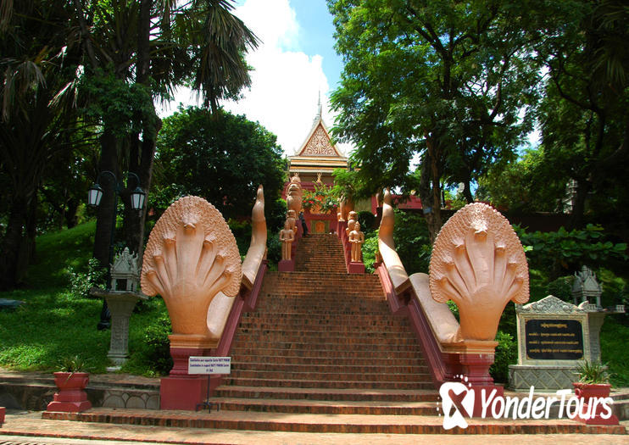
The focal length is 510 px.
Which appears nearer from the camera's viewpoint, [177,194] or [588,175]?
[588,175]

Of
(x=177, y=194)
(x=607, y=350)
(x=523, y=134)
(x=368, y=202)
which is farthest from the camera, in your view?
(x=368, y=202)

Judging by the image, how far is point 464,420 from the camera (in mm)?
6074

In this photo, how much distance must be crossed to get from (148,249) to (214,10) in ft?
23.8

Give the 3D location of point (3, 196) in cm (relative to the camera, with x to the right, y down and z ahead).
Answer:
(-915, -77, 1505)

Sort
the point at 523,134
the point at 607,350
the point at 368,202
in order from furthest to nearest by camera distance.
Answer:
the point at 368,202 → the point at 523,134 → the point at 607,350

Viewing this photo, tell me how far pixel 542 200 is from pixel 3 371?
18.0 metres

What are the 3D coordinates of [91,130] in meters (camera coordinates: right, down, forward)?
(-7.13, -2.96, 16.38)

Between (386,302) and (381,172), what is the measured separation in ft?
18.1

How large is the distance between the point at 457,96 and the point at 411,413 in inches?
343

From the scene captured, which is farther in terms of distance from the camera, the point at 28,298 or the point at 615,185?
the point at 615,185

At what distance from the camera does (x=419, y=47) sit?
40.5ft

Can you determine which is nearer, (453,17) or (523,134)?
(453,17)

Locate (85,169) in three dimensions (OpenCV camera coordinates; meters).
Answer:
(-8.34, -1.94, 18.58)

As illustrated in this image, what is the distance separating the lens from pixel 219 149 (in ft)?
62.0

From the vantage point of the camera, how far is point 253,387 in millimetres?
7410

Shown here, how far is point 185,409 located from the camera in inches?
255

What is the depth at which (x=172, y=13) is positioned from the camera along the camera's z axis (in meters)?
12.2

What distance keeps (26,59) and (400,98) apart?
836 centimetres

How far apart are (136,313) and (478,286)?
746 centimetres

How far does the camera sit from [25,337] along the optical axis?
29.4 ft

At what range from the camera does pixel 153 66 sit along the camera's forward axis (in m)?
13.7

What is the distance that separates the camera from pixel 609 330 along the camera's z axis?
10711 millimetres
